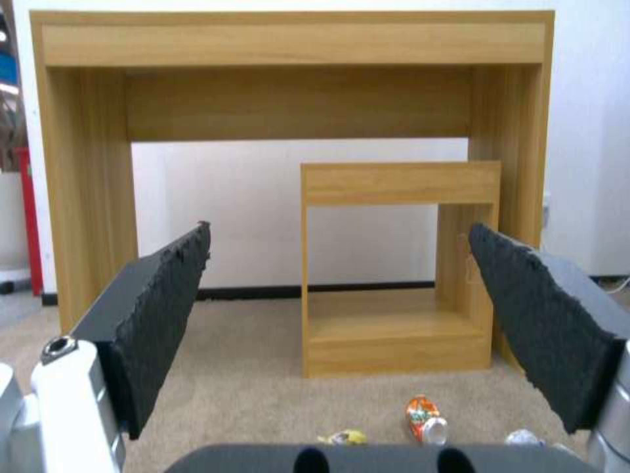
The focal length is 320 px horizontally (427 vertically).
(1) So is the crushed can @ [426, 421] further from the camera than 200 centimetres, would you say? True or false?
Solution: False.
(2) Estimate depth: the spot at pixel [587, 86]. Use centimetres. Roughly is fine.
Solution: 147 centimetres.
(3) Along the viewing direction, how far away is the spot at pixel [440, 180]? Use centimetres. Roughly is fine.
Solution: 89 centimetres.
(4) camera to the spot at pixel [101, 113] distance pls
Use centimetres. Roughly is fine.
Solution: 98 centimetres.
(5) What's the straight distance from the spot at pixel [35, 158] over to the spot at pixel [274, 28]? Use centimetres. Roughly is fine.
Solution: 127 centimetres.
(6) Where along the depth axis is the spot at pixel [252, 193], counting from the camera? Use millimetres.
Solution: 1462 millimetres.
